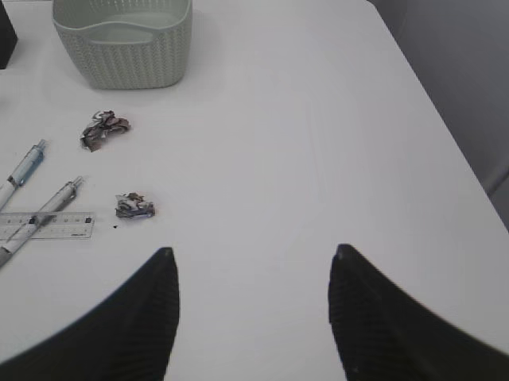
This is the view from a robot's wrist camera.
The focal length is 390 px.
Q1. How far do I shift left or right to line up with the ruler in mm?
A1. left 169

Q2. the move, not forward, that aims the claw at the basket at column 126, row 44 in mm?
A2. left 131 / up 27

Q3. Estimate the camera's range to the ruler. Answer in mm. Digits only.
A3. 366

